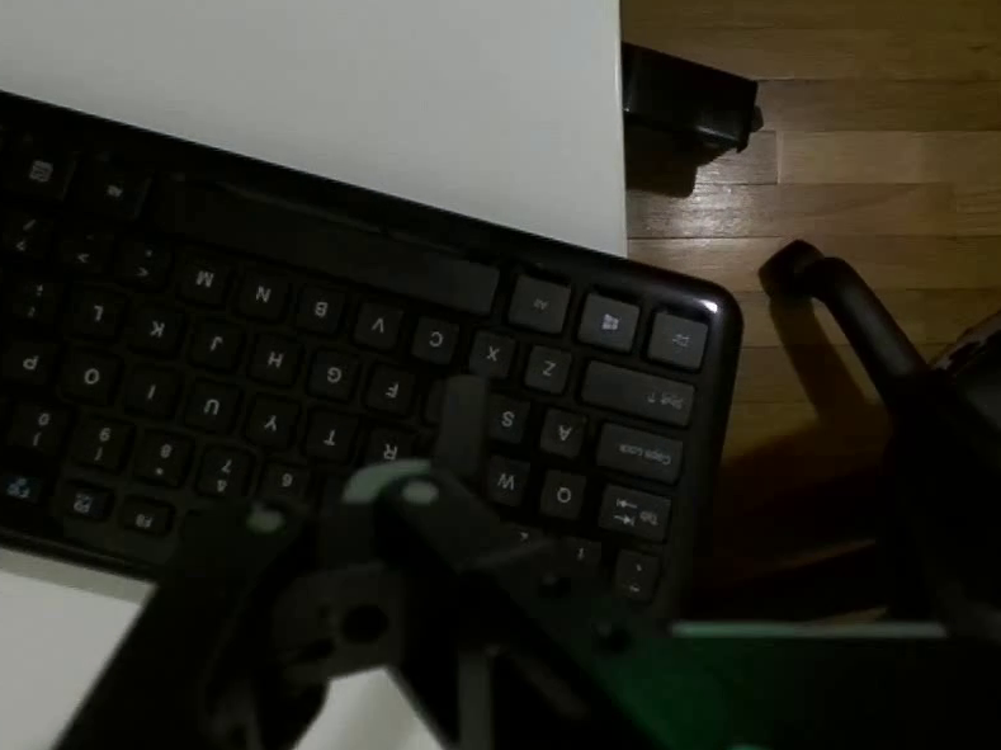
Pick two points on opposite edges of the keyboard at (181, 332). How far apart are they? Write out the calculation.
Physical size ≈ 13.7 cm
Endpoints: (118, 571), (230, 153)
Size in pixels = √((230 − 118)² + (571 − 153)²) = 433 px
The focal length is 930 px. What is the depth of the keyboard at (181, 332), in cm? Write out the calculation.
Distance = focal length × physical size / size in pixels = 930 × 13.7 / 433 = 29.4 cm
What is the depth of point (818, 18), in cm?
112.2
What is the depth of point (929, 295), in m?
1.10
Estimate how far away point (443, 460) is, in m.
0.13
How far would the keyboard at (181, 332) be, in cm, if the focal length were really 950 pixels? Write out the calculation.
Distance = focal length × physical size / size in pixels = 950 × 13.7 / 433 = 30.1 cm
